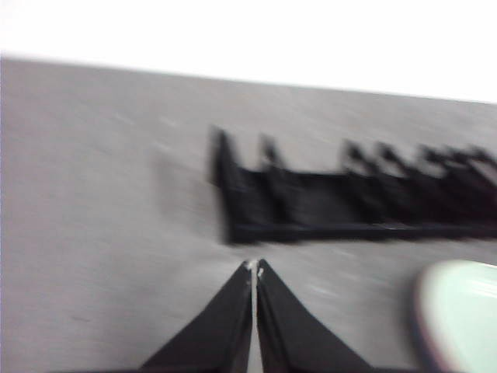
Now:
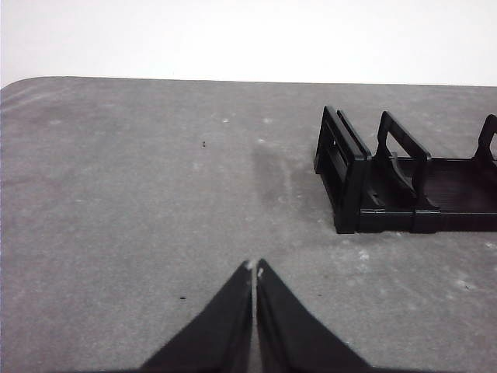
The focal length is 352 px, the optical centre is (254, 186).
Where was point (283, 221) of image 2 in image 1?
[179, 236]
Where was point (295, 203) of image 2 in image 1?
[191, 217]
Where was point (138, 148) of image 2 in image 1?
[30, 155]
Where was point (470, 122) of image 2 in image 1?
[345, 130]
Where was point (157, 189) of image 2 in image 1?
[53, 206]
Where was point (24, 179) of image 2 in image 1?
out of view
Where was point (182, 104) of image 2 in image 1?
[77, 98]
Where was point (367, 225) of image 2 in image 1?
[250, 238]
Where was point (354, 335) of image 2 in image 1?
hidden
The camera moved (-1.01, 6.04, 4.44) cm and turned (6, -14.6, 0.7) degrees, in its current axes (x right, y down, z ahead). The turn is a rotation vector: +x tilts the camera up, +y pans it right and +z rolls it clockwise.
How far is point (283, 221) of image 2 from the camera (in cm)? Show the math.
Match in image 1: (179, 236)
Lens distortion: small
With the camera's turn undone = (179, 236) rotated by (-6, 14.6, -0.7) degrees = (270, 273)
Parallax in y = 273 - 221 = 52 px
Pixels from centre = 273 - 186 = 87 px
Depth = (focal length * move down - pixels from centre * move ahead) / parallax = (352 * 6.04 - 87 * 4.44) / 52 = (2126.08 - 386.28) / 52 = 1739.8 / 52 = 33.5 cm
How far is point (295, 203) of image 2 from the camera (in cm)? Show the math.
Match in image 1: (191, 217)
Lens distortion: small
With the camera's turn undone = (191, 217) rotated by (-6, 14.6, -0.7) degrees = (282, 254)
Parallax in y = 254 - 203 = 51 px
Pixels from centre = 254 - 186 = 68 px
Depth = (focal length * move down - pixels from centre * move ahead) / parallax = (352 * 6.04 - 68 * 4.44) / 51 = (2126.08 - 301.92) / 51 = 1824.16 / 51 = 35.8 cm
